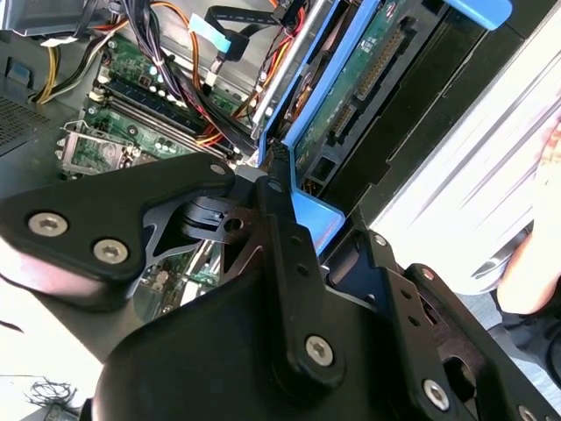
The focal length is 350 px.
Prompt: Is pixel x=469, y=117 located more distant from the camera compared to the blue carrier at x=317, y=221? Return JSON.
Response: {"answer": true}

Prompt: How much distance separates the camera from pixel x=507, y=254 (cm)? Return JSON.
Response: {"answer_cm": 49.4}

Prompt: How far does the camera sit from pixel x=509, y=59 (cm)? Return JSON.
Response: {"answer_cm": 18.8}

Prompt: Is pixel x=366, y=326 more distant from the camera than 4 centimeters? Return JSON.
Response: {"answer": true}

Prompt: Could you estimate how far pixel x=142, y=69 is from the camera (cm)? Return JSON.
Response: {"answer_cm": 33.9}

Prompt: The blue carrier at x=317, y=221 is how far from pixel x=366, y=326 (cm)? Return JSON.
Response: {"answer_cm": 5.4}

